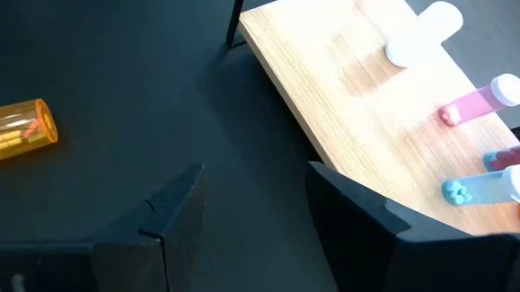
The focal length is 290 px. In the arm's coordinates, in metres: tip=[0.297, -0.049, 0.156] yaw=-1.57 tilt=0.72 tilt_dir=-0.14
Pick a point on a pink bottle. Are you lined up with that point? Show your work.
Pink bottle: at (500, 94)
Where the gripper would land if it went straight down: (223, 212)
Offset right in the image ≈ 0.214 m
Offset up in the image ≈ 0.086 m
Image right, in the arm's axes = (cos(yaw), sin(yaw)) = (cos(-1.57), sin(-1.57)) = (0.001, -1.000)
Image up, in the arm's axes = (-sin(yaw), cos(yaw)) = (1.000, 0.001)
Move = offset right * image right + offset up * image up = 0.214 * (0.001, -1.000) + 0.086 * (1.000, 0.001) = (0.086, -0.214) m
Goal = tip + move = (0.297, -0.049) + (0.086, -0.214) = (0.383, -0.263) m
Length of the move = sqrt(0.086^2 + (-0.214)^2) = 0.231 m
Lined up (within 0.02 m)? 0.231 >= 0.02, so no
